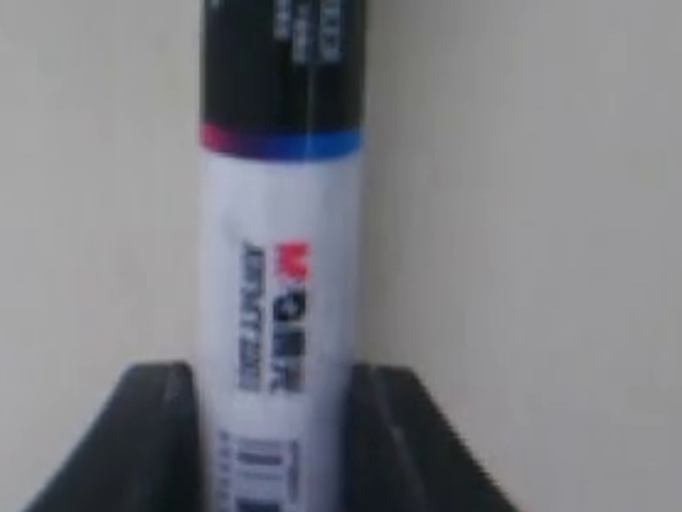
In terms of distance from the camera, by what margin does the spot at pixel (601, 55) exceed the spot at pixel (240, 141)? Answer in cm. 2.2
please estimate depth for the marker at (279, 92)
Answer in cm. 9.7
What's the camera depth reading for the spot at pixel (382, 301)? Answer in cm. 13.5
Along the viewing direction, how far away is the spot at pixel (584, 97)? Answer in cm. 12.3
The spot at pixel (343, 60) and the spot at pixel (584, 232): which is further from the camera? spot at pixel (584, 232)
